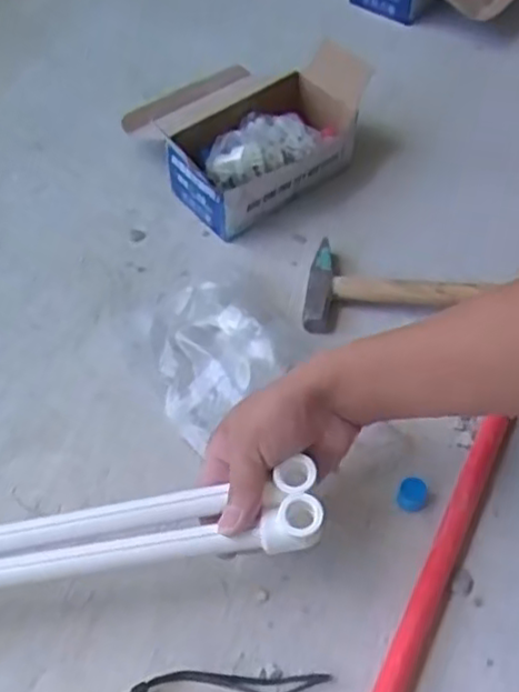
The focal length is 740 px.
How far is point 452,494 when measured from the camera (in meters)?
0.579

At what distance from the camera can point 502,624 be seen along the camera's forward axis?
54.6cm

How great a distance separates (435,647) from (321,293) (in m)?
0.316

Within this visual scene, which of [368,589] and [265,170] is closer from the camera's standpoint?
[368,589]

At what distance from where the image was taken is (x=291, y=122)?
0.769m

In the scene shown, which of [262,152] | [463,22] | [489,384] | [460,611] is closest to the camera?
[489,384]

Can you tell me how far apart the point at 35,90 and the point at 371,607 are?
738 millimetres

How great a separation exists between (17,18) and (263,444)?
83.0 cm

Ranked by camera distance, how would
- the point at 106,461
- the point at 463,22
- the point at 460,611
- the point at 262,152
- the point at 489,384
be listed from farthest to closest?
the point at 463,22 > the point at 262,152 > the point at 106,461 > the point at 460,611 > the point at 489,384

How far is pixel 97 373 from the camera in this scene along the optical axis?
0.677 m

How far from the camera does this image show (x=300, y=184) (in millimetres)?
784

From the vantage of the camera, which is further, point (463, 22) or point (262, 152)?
point (463, 22)

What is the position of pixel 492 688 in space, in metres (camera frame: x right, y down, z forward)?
(0.163, 0.239, 0.522)

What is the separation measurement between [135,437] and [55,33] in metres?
0.649

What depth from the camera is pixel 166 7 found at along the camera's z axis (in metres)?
1.098

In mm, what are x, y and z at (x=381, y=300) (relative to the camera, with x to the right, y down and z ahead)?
(115, -43, 699)

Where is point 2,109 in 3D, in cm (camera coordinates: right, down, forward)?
(-31.6, -29.2, 91.4)

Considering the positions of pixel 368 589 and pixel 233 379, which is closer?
pixel 368 589

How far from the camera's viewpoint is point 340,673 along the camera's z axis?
530 millimetres

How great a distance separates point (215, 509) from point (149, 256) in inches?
12.80

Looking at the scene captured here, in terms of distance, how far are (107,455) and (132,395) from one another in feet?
0.192

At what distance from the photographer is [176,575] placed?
568 mm

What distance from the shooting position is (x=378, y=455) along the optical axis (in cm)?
62.9
